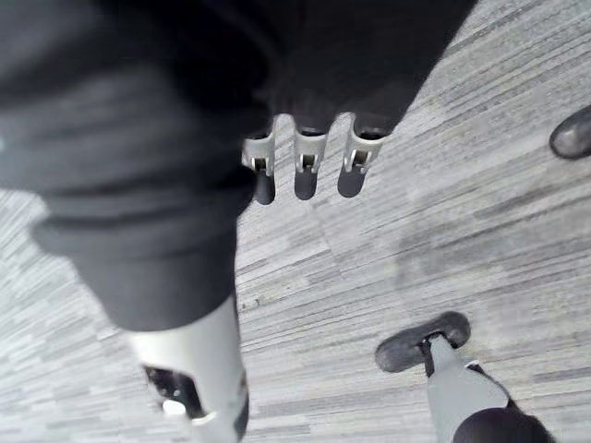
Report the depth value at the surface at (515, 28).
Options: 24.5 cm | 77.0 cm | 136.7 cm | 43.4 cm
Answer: 43.4 cm
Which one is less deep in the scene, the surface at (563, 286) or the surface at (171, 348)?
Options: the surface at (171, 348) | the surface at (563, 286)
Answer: the surface at (171, 348)
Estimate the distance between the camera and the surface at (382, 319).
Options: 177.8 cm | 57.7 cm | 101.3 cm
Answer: 57.7 cm
